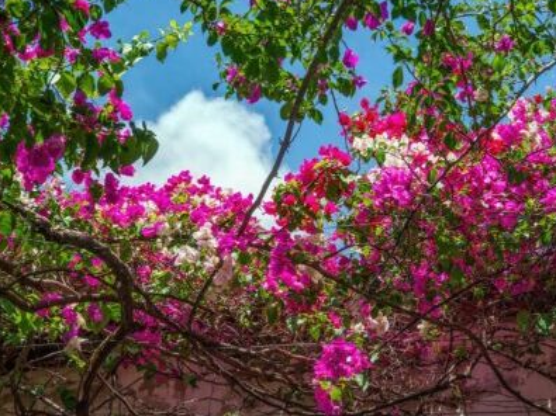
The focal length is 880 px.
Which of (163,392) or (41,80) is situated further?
(163,392)

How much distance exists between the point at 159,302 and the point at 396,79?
58.8 inches

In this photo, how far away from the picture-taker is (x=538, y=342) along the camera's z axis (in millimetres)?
3525

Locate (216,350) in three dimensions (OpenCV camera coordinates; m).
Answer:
(-0.25, 0.57, 3.55)

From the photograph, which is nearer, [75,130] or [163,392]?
[75,130]

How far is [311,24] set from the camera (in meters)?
2.83

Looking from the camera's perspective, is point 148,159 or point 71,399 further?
point 71,399

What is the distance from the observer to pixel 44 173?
102 inches

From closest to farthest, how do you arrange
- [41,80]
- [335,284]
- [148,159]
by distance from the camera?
[148,159] → [41,80] → [335,284]

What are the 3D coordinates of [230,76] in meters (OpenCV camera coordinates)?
(-0.18, -0.48, 3.26)

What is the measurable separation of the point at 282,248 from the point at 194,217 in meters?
0.49

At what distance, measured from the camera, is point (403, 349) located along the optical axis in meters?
3.76

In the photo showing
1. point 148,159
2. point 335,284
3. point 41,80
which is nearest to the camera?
point 148,159

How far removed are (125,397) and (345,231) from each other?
1.63 m

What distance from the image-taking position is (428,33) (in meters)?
2.74

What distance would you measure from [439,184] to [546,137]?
0.61 m

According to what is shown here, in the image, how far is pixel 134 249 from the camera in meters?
3.63

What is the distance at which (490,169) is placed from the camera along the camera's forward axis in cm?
334

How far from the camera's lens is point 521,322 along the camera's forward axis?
9.73 feet

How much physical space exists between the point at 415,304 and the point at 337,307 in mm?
309

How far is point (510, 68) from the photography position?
10.9 feet

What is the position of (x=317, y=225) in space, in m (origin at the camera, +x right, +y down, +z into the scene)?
(0.15, 0.07, 3.29)

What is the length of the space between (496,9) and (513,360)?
4.42 ft
